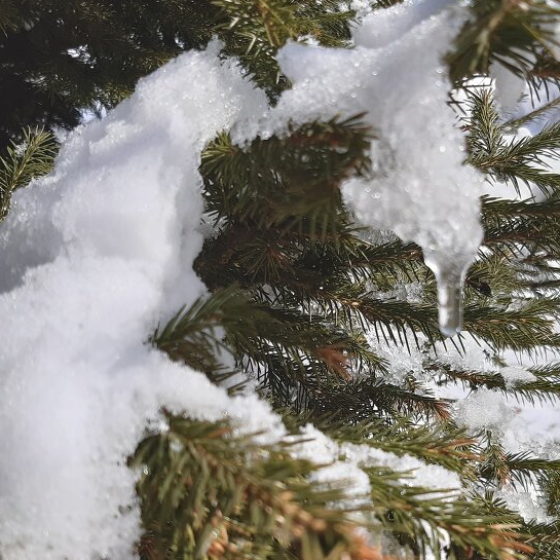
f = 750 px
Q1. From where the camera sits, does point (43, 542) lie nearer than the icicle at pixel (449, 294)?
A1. Yep.

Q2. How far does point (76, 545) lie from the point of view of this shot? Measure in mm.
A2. 226 millimetres.

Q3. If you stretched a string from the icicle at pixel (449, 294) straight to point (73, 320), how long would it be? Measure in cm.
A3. 12.9 centimetres.

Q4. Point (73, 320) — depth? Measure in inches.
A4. 9.4 inches.

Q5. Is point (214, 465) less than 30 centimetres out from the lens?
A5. Yep.

